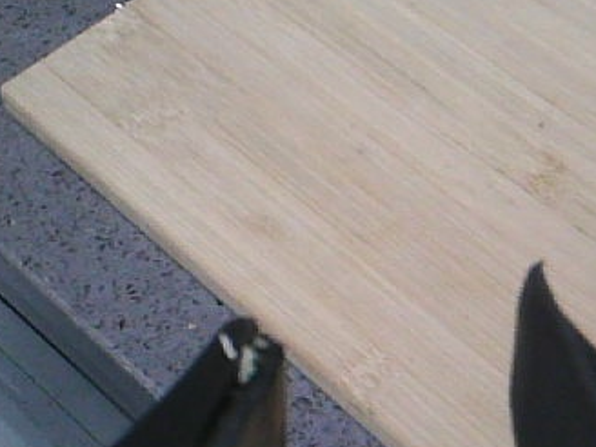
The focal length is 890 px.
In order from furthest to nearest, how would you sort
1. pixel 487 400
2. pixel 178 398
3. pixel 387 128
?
pixel 387 128
pixel 487 400
pixel 178 398

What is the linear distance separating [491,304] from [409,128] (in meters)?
0.082

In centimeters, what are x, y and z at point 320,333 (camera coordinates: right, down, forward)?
(0.8, 3.8, 32.0)

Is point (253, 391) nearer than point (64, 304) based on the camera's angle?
Yes

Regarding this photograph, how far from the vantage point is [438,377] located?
312 mm

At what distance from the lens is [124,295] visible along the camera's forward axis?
0.342m

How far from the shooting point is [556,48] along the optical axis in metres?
0.387

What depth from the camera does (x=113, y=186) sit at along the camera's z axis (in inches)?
13.77

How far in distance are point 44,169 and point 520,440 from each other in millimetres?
291

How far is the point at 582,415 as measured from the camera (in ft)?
0.280

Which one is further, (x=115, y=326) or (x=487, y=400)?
(x=115, y=326)

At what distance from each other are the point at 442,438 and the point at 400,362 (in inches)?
1.13

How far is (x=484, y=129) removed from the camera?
1.194 ft

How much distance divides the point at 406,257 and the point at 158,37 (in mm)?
145

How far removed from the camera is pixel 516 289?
0.329m

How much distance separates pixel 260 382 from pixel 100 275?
252 mm

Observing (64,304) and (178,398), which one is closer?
(178,398)

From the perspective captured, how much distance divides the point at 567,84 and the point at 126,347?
0.690 feet

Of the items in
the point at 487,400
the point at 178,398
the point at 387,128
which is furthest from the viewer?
the point at 387,128

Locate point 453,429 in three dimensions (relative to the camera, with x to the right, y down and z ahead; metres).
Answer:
(0.052, 0.068, 0.304)

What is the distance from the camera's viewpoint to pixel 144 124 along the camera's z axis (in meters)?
0.362

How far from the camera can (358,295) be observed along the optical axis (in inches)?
12.86

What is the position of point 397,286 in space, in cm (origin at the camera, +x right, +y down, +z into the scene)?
(3.6, 2.3, 32.9)
